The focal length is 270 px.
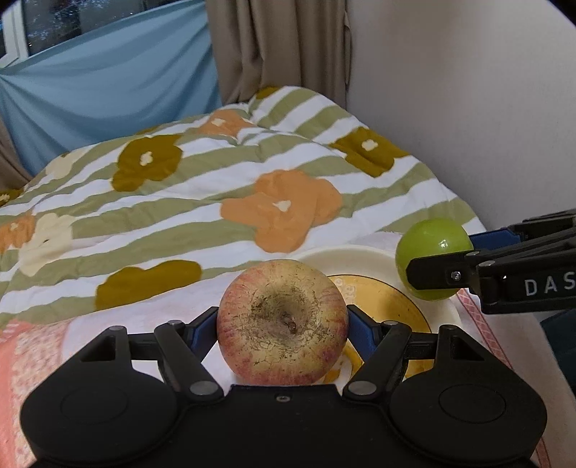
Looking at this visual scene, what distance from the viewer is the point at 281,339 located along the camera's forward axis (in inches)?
4.55

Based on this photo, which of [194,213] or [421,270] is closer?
[421,270]

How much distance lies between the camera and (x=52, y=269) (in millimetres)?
514

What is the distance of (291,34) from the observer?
850 millimetres

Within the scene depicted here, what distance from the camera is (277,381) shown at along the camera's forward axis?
0.111 meters

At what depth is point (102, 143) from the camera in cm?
78.2

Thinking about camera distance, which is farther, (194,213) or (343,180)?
(343,180)

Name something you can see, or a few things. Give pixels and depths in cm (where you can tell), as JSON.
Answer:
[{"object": "pink-patterned cloth", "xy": [36, 360]}, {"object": "red-yellow apple", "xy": [283, 322], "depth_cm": 11.9}, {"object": "blue sheet", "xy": [108, 83], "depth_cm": 87.8}, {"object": "cream plate", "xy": [346, 254], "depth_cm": 26.0}, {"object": "floral striped quilt", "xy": [216, 180], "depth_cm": 66.1}, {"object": "green apple", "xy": [434, 252]}]

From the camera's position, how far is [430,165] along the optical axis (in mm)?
888

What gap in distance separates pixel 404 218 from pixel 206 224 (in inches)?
17.26

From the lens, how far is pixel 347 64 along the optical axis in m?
1.048

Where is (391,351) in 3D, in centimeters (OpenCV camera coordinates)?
(3.6, 3.4, 8.0)

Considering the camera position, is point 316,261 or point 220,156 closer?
point 316,261

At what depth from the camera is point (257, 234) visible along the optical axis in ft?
1.847

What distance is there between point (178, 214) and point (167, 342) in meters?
0.571

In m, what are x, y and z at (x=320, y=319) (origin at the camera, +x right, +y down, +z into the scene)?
(0.017, 0.032, 0.120)

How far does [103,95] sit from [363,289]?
137.6cm

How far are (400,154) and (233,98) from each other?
0.770m
